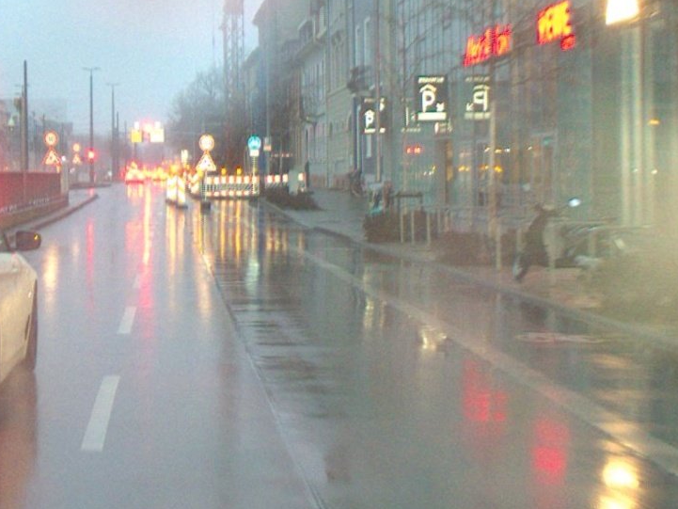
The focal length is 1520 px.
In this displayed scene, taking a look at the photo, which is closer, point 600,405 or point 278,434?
point 600,405

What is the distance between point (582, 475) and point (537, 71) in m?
19.2

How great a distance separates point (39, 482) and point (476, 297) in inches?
786

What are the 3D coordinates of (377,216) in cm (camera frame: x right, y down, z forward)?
(103, -97, 4161)

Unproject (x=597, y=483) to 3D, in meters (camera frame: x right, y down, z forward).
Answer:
(1.36, 1.16, 8.41)

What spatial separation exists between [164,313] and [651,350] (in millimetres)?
48027

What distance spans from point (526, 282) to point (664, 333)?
6.78 meters

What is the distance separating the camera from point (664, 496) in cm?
802

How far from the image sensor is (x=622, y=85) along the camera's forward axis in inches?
1266

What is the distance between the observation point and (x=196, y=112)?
209 feet

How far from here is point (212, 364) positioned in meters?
64.0

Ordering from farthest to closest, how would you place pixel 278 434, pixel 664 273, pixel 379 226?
pixel 278 434 > pixel 379 226 > pixel 664 273

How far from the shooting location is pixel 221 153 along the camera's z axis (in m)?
64.0

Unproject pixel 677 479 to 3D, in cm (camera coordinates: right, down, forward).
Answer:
(179, 114, 849)

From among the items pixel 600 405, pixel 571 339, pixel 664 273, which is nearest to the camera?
pixel 600 405

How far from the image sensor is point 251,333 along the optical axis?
2892 inches

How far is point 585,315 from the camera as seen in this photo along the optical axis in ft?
58.6

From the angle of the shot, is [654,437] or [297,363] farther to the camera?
[297,363]

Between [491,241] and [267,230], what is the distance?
51.4m

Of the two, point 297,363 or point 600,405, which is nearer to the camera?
point 600,405

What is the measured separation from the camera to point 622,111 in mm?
32145

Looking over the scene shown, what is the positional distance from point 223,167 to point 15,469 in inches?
2250

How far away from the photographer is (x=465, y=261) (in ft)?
88.1
